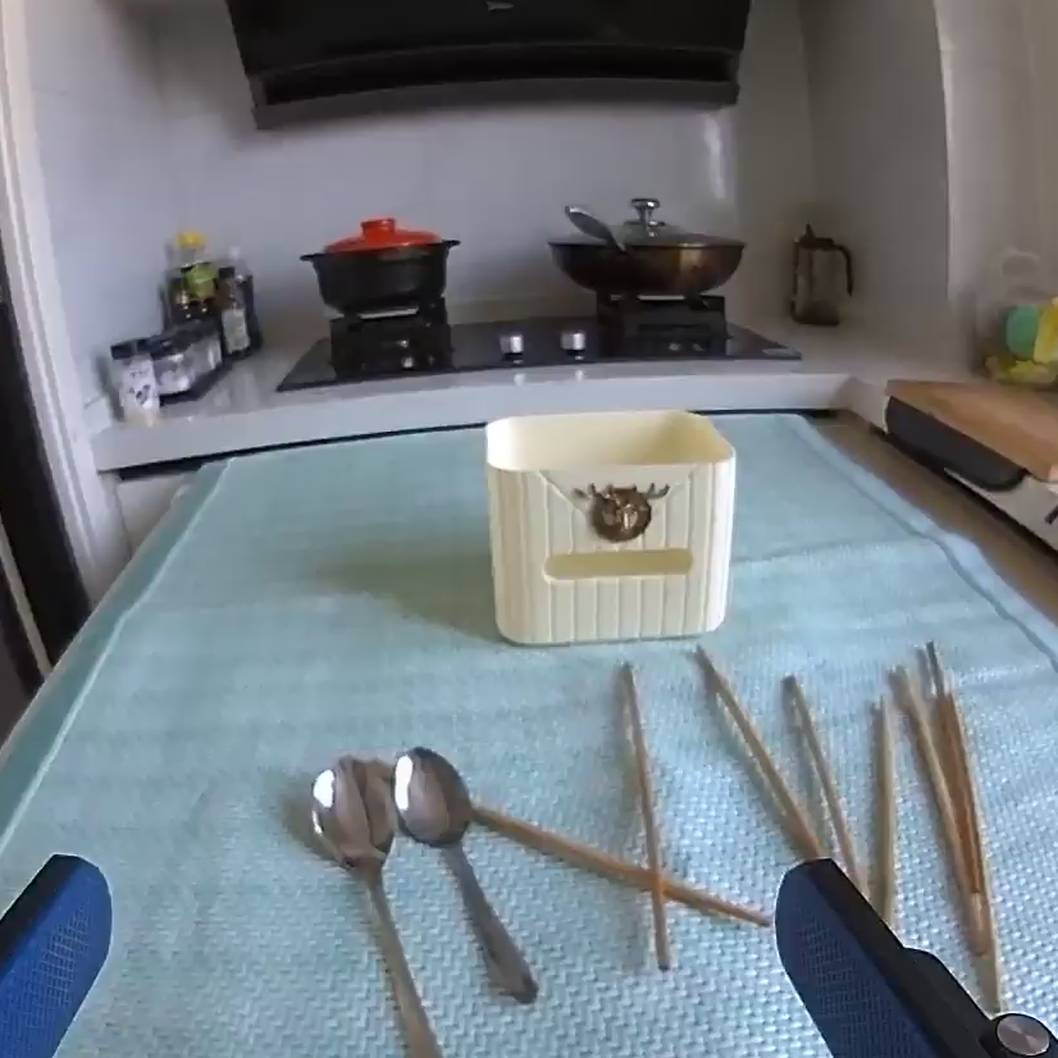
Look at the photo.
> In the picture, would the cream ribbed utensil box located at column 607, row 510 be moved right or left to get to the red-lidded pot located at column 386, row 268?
left
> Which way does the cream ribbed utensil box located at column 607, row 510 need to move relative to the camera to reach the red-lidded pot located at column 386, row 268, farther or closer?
farther
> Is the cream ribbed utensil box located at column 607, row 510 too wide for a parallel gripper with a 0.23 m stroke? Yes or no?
no
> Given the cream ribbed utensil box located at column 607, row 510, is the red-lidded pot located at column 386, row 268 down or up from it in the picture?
up
